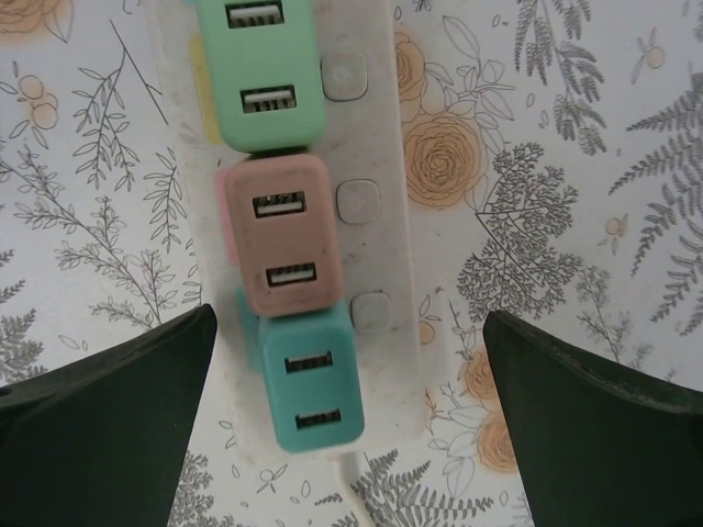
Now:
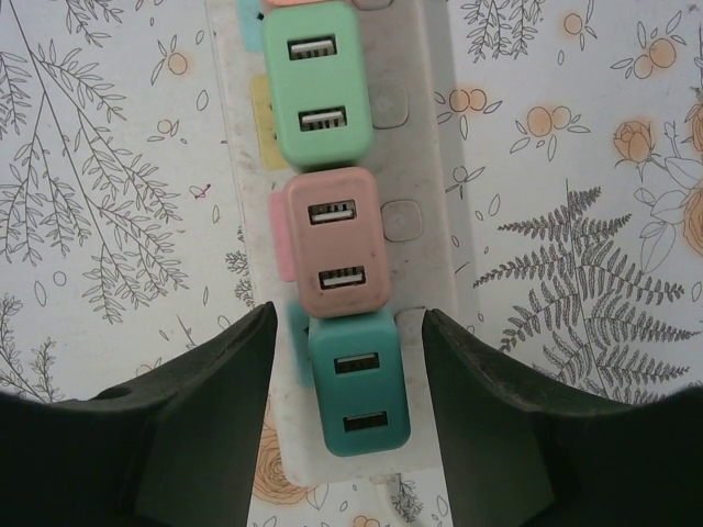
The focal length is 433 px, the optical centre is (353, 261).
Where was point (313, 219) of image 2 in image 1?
moved
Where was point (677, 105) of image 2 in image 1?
[447, 369]
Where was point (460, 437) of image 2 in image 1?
on the gripper
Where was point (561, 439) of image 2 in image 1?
on the gripper
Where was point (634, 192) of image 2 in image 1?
[428, 444]
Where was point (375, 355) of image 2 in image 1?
moved
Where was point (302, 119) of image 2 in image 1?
moved
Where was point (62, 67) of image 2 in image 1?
out of view
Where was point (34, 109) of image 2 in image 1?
out of view
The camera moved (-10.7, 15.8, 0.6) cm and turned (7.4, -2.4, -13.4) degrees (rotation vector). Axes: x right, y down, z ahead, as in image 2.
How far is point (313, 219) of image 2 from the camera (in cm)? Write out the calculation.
In image 1: it moved, so can't triangulate
Depth ≈ 11.7 cm
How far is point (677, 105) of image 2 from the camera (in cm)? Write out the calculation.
In image 1: (447, 369)
Lens distortion: small
Without the rotation = (447, 369) rotated by (-7.4, 2.4, 13.4) degrees = (435, 454)
Shift in y = 454 - 105 = 349 px
Pixels from centre = 454 - 261 = 193 px
Depth = (focal length × move down - pixels from centre × move ahead) / shift = (433 × 15.8 - 193 × 0.6) / 349 = (6841.4 - 115.8) / 349 = 6725.6 / 349 = 19.3 cm
